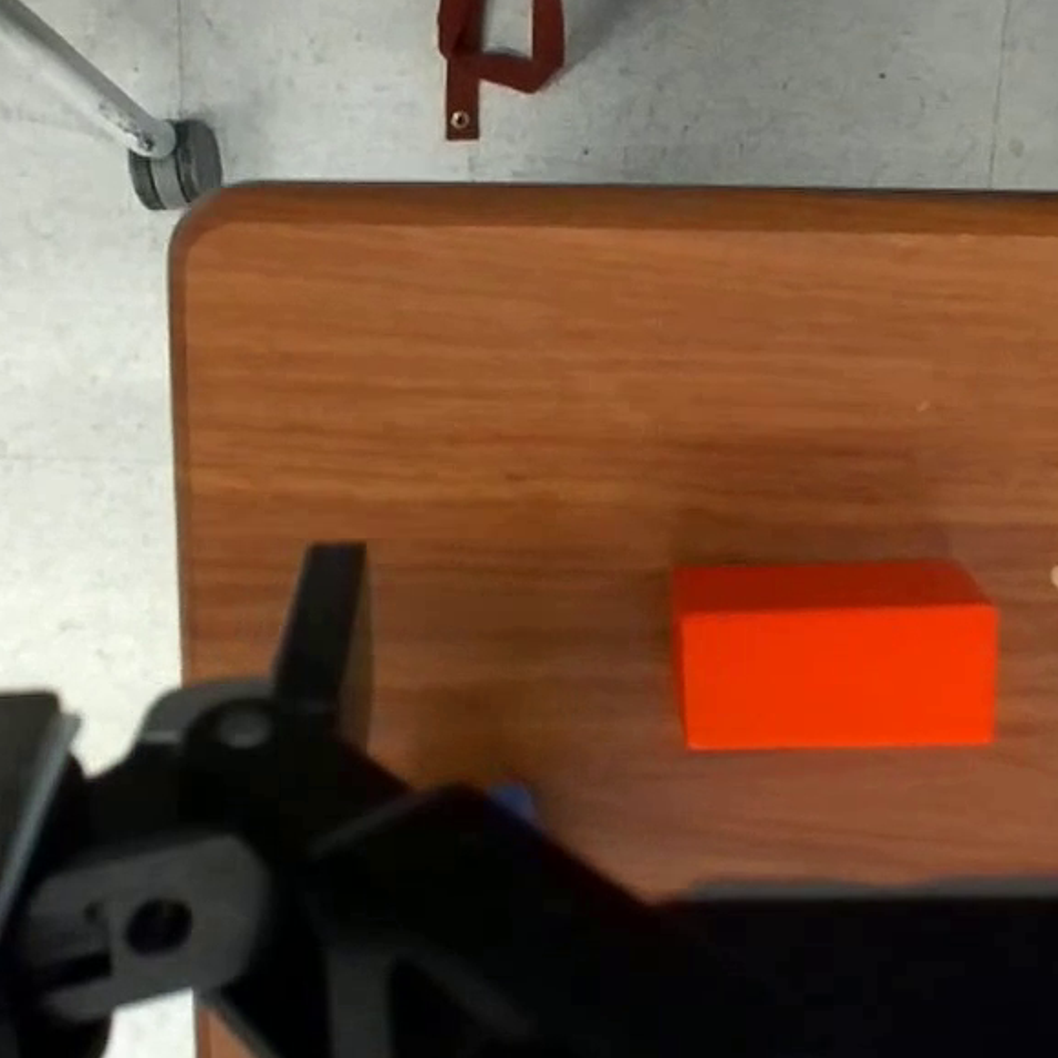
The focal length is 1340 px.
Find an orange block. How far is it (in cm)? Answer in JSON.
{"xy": [832, 652], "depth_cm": 25.7}
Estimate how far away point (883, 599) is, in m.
0.259
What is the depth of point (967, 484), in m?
0.277
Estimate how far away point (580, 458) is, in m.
0.279
